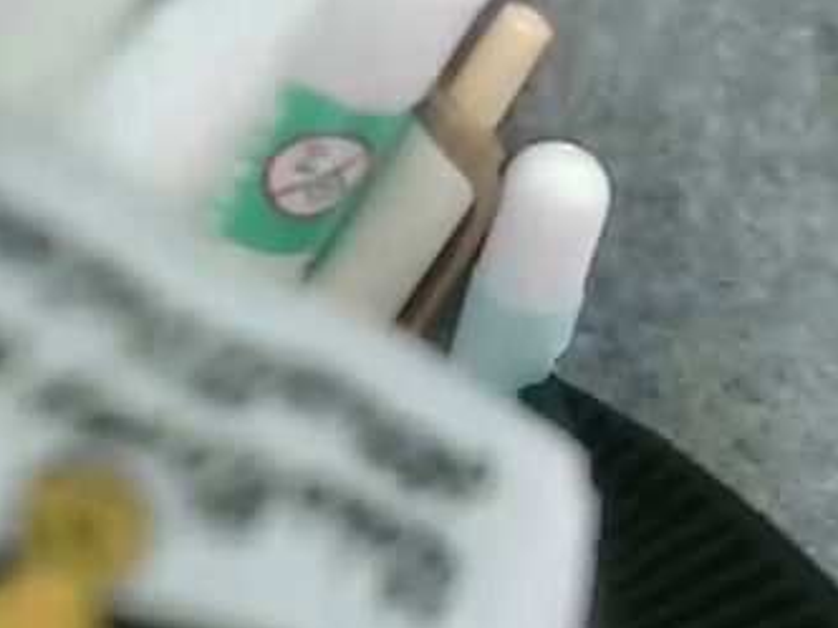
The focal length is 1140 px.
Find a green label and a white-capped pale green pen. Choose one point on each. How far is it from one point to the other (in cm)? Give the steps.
Green label: pixel (311, 167), depth: about 9.8 cm
White-capped pale green pen: pixel (546, 223), depth: about 10.7 cm
Difference in the image plane: about 2.1 cm
Depth difference = 10.7 - 9.8 = 0.9 cm
Distance = sqrt(difference in the image plane^2 + depth difference^2) = sqrt(2.1^2 + 0.9^2) = 2.3 cm
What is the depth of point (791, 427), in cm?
12.6
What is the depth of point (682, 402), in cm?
12.5
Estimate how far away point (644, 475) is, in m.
0.111
